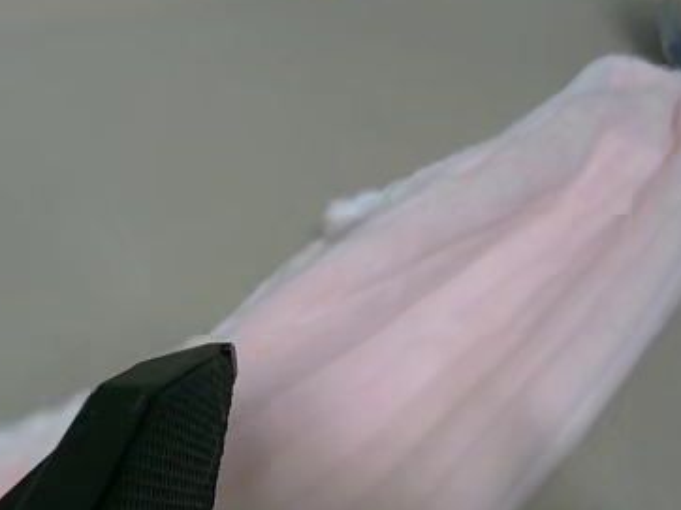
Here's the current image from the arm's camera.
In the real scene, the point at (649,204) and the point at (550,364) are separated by 4.0 in, point to point.
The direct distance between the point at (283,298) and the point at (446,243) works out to 2.4 in.
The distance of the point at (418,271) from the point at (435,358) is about 1.3 in.
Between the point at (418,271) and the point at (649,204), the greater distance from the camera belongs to the point at (649,204).
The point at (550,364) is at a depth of 8.5 in.
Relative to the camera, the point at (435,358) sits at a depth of 8.3 in.
